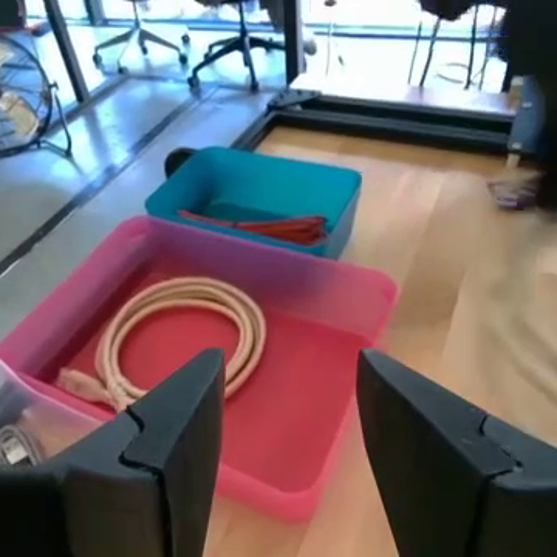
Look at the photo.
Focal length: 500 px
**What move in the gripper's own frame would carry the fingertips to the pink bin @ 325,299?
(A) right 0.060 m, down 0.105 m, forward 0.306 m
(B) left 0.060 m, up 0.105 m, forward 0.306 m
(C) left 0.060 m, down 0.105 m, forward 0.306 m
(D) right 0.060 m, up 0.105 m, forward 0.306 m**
A

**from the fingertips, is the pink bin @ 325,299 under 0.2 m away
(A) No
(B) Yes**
A

